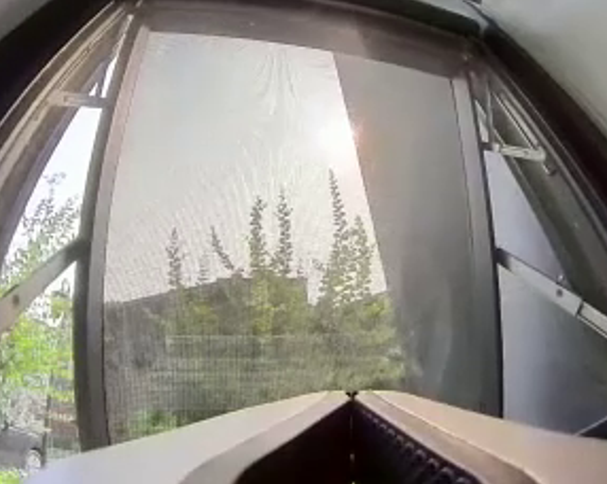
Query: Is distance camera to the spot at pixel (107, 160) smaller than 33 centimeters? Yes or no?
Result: no
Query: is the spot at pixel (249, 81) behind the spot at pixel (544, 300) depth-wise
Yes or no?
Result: yes
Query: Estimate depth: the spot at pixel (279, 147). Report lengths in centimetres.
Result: 53 centimeters
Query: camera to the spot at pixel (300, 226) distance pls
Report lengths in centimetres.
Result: 52 centimeters
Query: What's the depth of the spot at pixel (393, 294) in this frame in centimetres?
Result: 53 centimeters
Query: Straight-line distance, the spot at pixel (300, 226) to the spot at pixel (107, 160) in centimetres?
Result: 32 centimeters
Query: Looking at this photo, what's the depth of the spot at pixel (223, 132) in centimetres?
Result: 52 centimeters
